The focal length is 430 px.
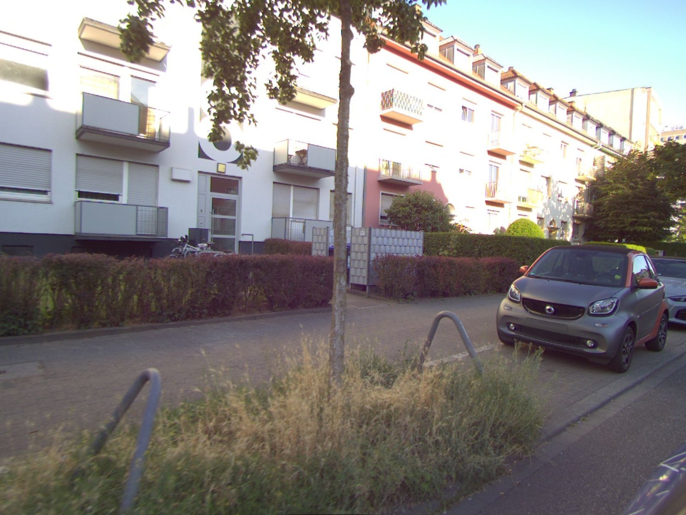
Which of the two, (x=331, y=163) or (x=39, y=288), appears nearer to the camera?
(x=39, y=288)

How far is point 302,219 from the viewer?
56.1 ft

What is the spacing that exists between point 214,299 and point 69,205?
7660mm

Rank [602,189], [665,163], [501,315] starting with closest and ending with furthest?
[501,315] → [665,163] → [602,189]

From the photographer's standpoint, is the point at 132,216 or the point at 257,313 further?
the point at 132,216

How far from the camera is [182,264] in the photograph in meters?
6.46

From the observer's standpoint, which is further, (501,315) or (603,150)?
(603,150)

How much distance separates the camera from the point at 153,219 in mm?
13438

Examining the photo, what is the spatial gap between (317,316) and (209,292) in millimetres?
2018

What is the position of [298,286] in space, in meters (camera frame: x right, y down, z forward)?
(-0.83, 0.53, 7.88)

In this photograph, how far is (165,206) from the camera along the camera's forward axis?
12.6 m

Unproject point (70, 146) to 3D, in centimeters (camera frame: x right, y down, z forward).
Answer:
(-768, -301, 1175)

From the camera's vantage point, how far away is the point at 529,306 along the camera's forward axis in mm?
6074

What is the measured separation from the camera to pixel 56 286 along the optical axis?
5574mm

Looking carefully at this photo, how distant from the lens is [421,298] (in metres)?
10.4

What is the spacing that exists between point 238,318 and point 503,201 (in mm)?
24033

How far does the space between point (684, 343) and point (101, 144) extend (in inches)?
567

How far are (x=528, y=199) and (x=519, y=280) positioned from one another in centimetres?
2605

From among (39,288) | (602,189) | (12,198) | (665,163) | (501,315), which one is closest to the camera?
(39,288)

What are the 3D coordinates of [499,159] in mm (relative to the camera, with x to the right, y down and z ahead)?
(9810, -5931, 26929)

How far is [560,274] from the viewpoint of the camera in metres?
6.22

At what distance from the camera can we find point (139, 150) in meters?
13.0

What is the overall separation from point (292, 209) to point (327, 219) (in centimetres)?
171
